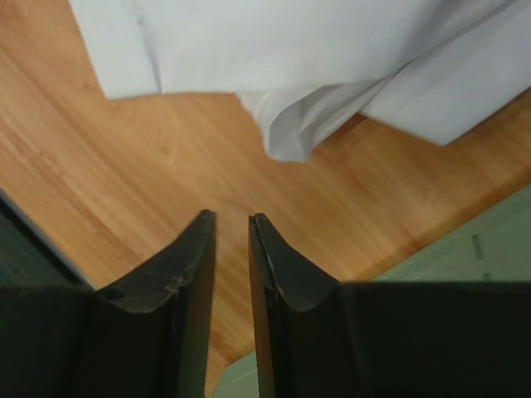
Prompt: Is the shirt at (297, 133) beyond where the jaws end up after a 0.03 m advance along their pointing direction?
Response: Yep.

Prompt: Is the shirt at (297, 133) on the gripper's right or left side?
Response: From what I can see, right.

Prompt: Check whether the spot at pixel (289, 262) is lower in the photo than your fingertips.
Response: Yep.

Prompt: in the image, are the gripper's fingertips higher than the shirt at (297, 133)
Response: Nope.

